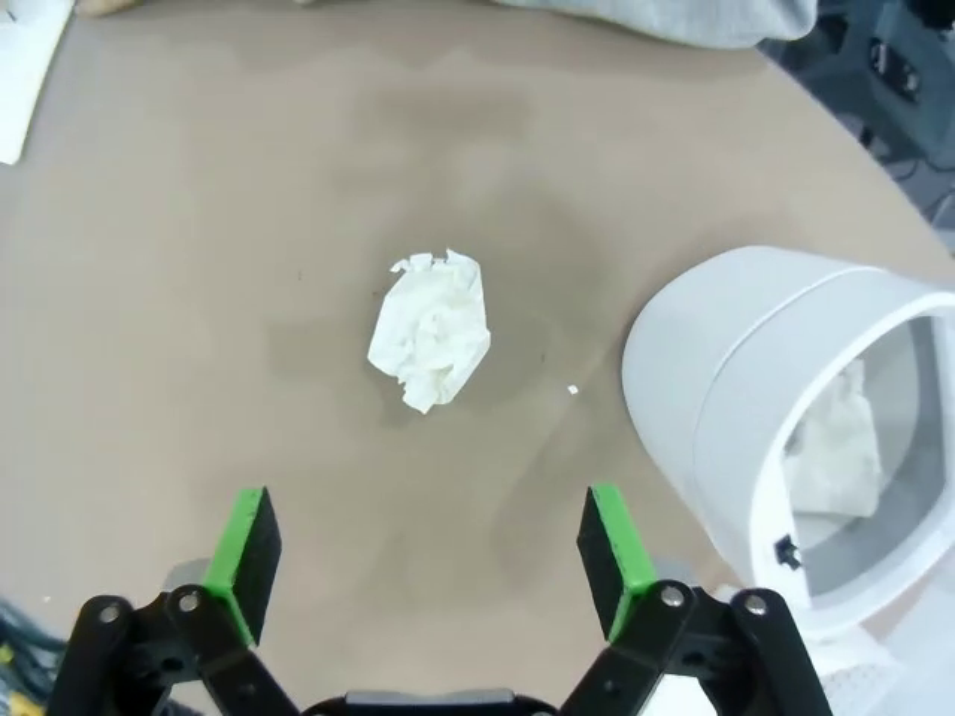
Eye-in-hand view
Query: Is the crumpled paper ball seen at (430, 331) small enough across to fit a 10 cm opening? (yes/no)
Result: Yes.
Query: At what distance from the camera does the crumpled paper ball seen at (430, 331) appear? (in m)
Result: 0.237 m.
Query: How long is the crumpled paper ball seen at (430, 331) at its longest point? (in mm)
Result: 74 mm.
